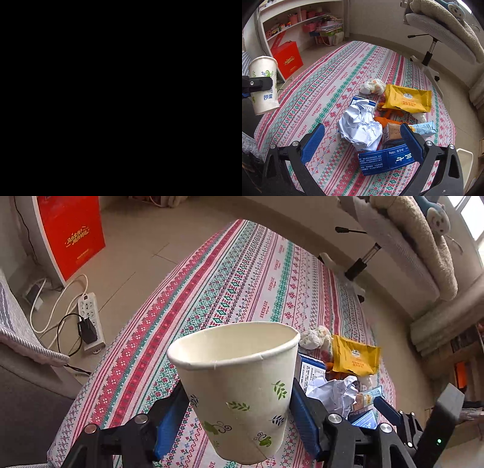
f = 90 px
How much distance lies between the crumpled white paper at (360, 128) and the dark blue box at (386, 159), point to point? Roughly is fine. 7 centimeters
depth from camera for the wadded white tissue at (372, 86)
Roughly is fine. 23 centimeters
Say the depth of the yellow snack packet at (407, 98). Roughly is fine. 22 centimeters
